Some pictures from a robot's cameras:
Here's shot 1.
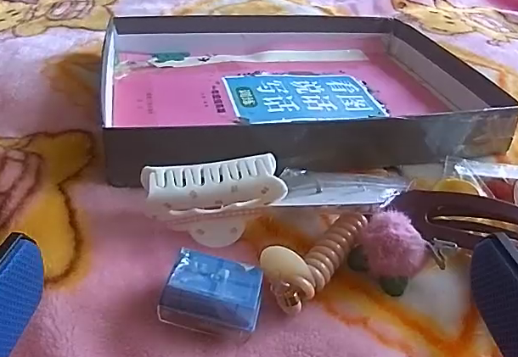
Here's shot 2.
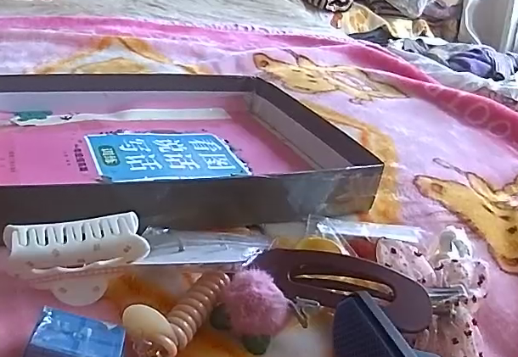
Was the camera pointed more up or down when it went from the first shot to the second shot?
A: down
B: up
B

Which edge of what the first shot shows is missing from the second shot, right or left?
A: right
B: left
B

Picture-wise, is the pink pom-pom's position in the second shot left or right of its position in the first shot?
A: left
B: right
A

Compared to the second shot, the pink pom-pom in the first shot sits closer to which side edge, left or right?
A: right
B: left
A

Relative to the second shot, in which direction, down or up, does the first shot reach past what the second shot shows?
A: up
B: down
B

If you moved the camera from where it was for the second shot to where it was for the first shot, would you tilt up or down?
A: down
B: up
A

